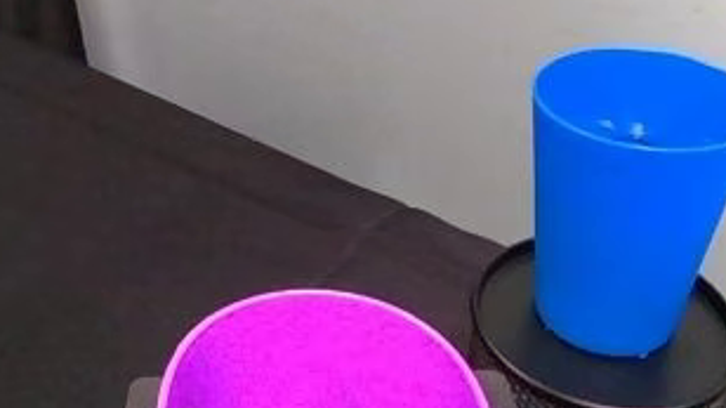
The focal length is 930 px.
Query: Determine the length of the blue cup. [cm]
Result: 9.4 cm
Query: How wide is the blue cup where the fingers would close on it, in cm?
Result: 5.1 cm
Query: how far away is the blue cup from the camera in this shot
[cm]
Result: 29.6 cm
